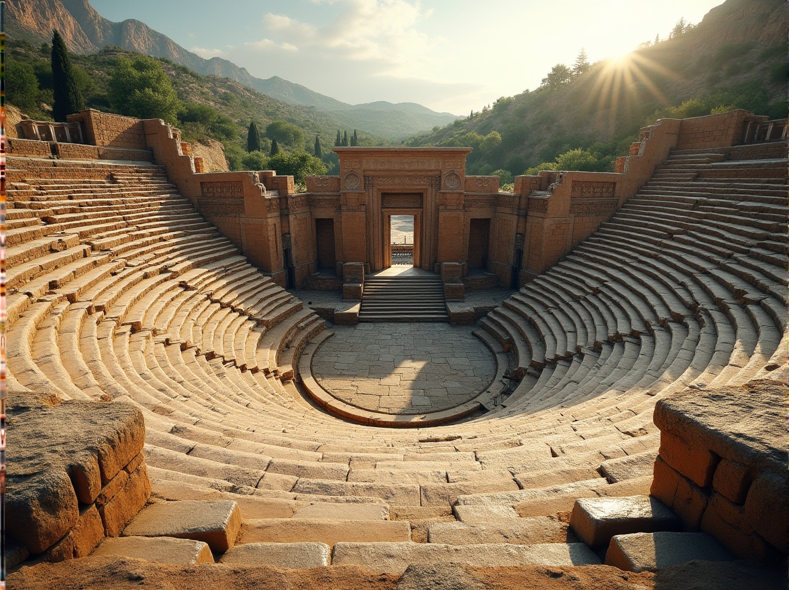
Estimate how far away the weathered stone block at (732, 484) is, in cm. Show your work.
Edge pixels: (740, 463), (727, 499)
Physical size ≈ 26.2 cm
Size in pixels = √((740 − 727)² + (499 − 463)²) = 38 px
Focal length ≈ 380 px
Depth = focal length × physical size / size in pixels = 380 × 26.2 / 38 = 262.0 cm
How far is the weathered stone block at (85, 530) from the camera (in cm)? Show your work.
Edge pixels: (81, 510), (88, 554)
Physical size ≈ 30.1 cm
Size in pixels = √((88 − 81)² + (554 − 510)²) = 45 px
Depth = focal length × physical size / size in pixels = 380 × 30.1 / 45 = 254.2 cm
